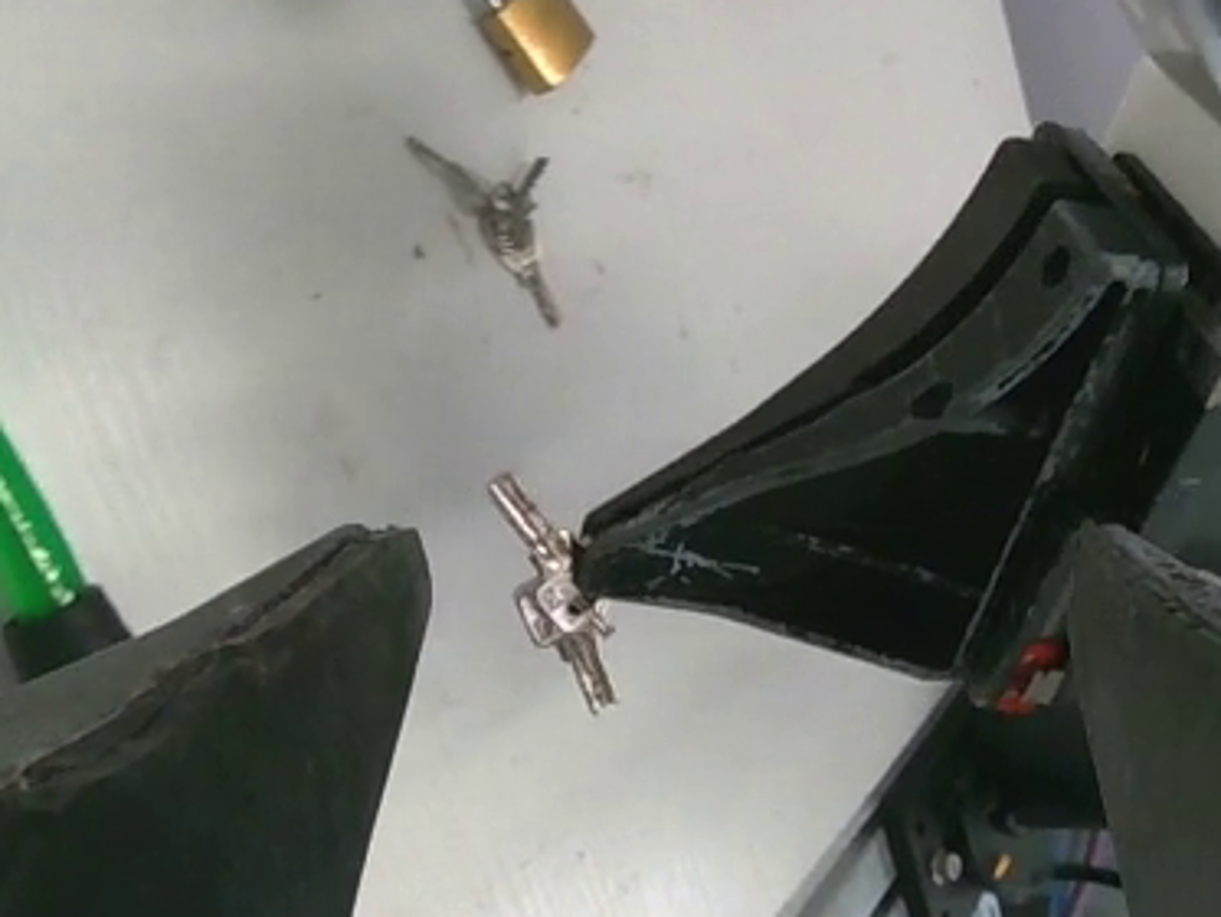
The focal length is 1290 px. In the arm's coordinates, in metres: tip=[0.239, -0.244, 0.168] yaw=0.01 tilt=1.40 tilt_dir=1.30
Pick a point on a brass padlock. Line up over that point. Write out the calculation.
Brass padlock: at (531, 24)
Where the gripper would land: (32, 655)
Offset right in the picture ~ 0.092 m
Offset up in the picture ~ 0.184 m
Picture right, in the arm's axes = (cos(yaw), sin(yaw)) = (cos(0.01), sin(0.01)) = (1.000, 0.010)
Picture up, in the arm's axes = (-sin(yaw), cos(yaw)) = (-0.010, 1.000)
Move = offset right * picture right + offset up * picture up = 0.092 * (1.000, 0.010) + 0.184 * (-0.010, 1.000) = (0.090, 0.185) m
Target = tip + move = (0.239, -0.244) + (0.090, 0.185) = (0.329, -0.059) m
Length of the move = sqrt(0.090**2 + 0.185**2) = 0.206 m
Lined up before moving (within 0.02 m)? 0.206 >= 0.02, so no
